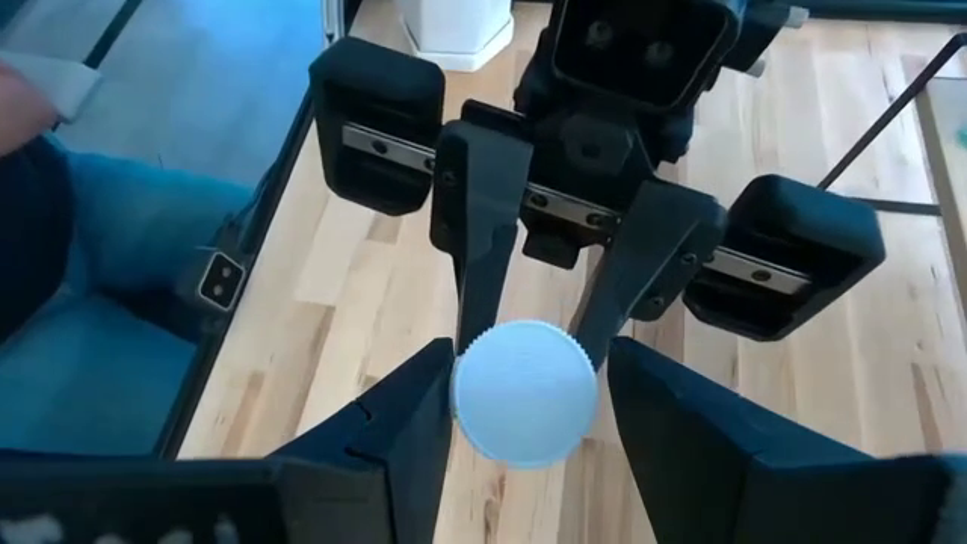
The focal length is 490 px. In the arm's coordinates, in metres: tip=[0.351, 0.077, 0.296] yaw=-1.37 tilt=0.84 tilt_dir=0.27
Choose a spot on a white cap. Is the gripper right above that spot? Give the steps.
White cap: pixel (523, 390)
Spot straight below the gripper: (541, 356)
Offset right in the picture ~ -0.004 m
Offset up in the picture ~ -0.010 m
Picture right, in the arm's axes = (cos(yaw), sin(yaw)) = (cos(-1.37), sin(-1.37)) = (0.199, -0.980)
Picture up, in the arm's axes = (-sin(yaw), cos(yaw)) = (0.980, 0.199)
Move = offset right * picture right + offset up * picture up = -0.004 * (0.199, -0.980) + (-0.010) * (0.980, 0.199) = (-0.011, 0.002) m
New position = tip + move = (0.351, 0.077) + (-0.011, 0.002) = (0.340, 0.079) m
Distance to move = sqrt((-0.011)**2 + 0.002**2) = 0.011 m
Lined up (within 0.02 m)? 0.011 < 0.02, so yes
